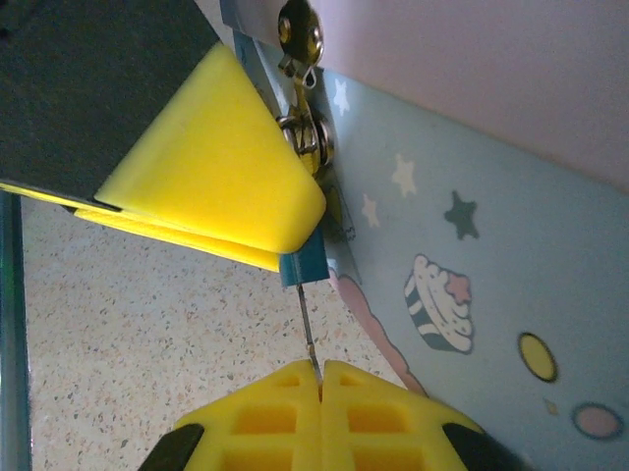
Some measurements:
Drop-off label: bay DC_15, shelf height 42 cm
- Do you think the point at (289, 198) or the point at (257, 336) is closer to the camera?
- the point at (289, 198)
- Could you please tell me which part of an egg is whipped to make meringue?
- The egg white
- The point at (61, 313) and the tiny dark padlock at (303, 267): which one is nearer to the camera?
- the tiny dark padlock at (303, 267)
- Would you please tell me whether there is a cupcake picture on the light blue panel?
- Yes, there is a cupcake picture on the light blue panel.
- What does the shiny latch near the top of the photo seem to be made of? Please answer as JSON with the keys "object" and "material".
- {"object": "latch", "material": "metal"}
- Say the depth of the point at (445, 452).
- about 56 mm
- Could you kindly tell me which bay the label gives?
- Bay DC_15
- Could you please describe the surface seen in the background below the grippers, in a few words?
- A pale, speckled surface
